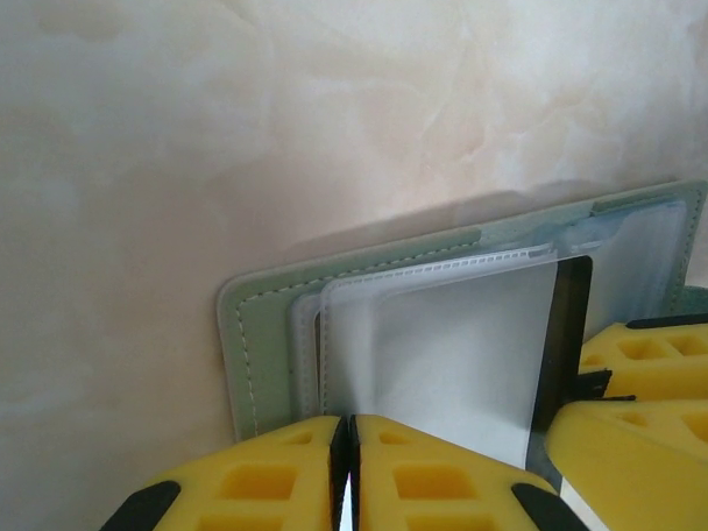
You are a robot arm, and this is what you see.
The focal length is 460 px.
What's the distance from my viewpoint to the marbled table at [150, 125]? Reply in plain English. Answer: In camera coordinates, the marbled table at [150, 125] has a depth of 63 mm.
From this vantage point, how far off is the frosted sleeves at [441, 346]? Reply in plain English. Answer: The camera is separated from the frosted sleeves at [441, 346] by 105 mm.
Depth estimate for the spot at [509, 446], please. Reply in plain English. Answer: In this image, the depth of the spot at [509, 446] is roughly 130 mm.
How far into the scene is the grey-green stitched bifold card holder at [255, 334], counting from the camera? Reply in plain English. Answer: The grey-green stitched bifold card holder at [255, 334] lies at roughly 81 mm from the camera.
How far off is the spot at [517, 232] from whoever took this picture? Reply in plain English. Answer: The spot at [517, 232] sits 109 mm from the camera.
